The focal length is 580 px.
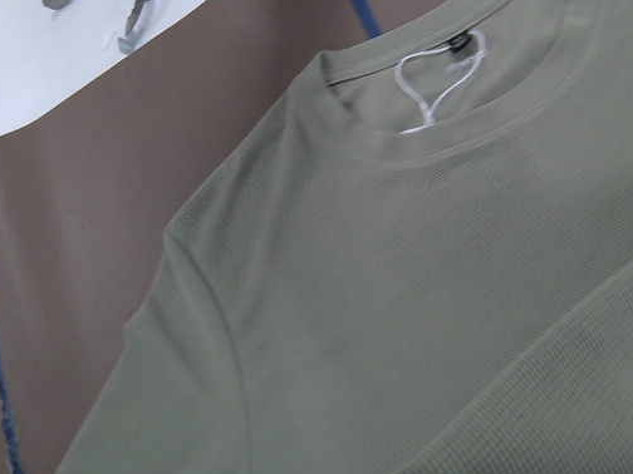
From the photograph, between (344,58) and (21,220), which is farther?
(21,220)

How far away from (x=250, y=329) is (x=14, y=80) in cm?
52.3

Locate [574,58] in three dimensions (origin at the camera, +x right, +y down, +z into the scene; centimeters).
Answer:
(14.9, -10.4, 32.6)

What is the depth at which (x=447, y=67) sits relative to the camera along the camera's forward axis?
1.183 feet

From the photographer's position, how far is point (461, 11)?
0.362 metres

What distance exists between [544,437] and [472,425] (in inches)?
0.96

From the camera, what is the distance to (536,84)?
33.3 cm

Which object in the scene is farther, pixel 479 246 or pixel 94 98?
pixel 94 98

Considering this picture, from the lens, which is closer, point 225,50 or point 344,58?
point 344,58

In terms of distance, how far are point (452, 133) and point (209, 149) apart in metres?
0.182

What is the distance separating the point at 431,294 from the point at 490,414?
0.546 ft

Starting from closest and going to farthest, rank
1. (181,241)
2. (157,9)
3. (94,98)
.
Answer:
(181,241) → (94,98) → (157,9)

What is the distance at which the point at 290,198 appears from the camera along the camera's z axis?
0.395 m

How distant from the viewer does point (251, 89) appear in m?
0.425

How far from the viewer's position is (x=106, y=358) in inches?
17.41

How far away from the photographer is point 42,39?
709 millimetres

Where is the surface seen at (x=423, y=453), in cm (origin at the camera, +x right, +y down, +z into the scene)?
(3.1, 6.3, 16.9)

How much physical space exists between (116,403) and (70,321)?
0.078 m

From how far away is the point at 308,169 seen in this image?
1.289 feet

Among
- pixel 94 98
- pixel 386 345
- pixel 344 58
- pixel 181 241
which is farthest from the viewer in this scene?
pixel 94 98

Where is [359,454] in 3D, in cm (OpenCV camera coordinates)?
(2.5, 12.7, 34.2)

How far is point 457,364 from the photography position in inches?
12.86

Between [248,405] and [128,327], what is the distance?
0.117m
